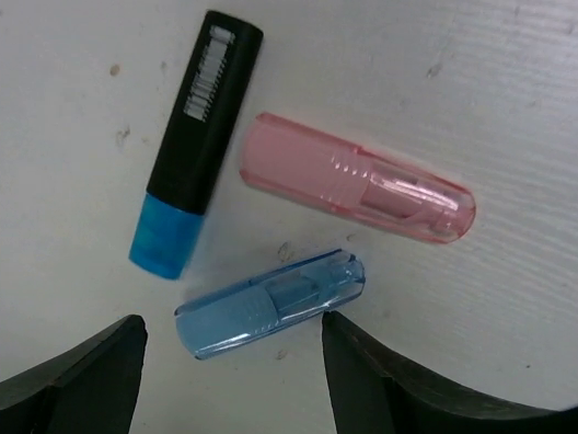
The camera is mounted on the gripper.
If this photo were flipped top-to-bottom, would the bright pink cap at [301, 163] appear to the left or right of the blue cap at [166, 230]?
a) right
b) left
a)
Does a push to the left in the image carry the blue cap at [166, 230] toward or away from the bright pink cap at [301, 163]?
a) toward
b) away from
b)
